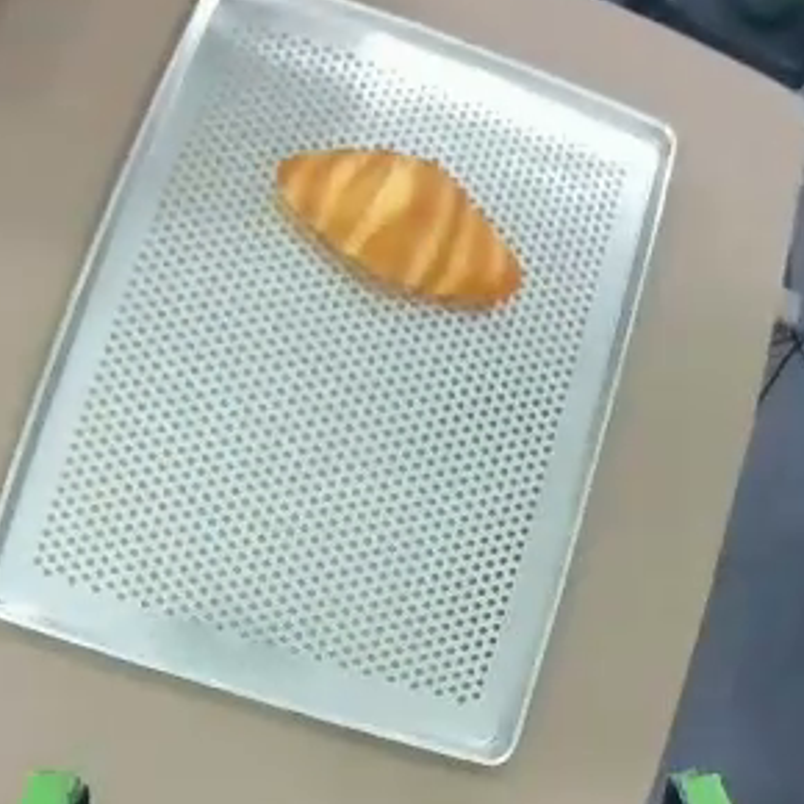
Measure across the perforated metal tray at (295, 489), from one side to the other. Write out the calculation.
True size ≈ 30.7 cm
Edge pixels: (81, 281), (598, 442)
Size in pixels = √((598 − 81)² + (442 − 281)²) = 541 px
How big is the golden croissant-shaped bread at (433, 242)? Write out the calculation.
True size ≈ 13.8 cm
Edge pixels: (306, 153), (510, 296)
Size in pixels = √((510 − 306)² + (296 − 153)²) = 249 px
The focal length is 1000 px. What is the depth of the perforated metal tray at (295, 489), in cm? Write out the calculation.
Depth = focal length × true size / size in pixels = 1000 × 30.7 / 541 = 56.7 cm
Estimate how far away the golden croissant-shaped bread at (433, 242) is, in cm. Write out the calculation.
Depth = focal length × true size / size in pixels = 1000 × 13.8 / 249 = 55.4 cm
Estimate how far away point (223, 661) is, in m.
0.53
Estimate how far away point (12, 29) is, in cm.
53.5
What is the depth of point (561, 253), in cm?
57.9
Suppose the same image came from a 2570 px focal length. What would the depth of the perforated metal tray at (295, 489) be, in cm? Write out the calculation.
Depth = focal length × true size / size in pixels = 2570 × 30.7 / 541 = 145.8 cm
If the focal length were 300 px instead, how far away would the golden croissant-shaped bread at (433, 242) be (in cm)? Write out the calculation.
Depth = focal length × true size / size in pixels = 300 × 13.8 / 249 = 16.6 cm
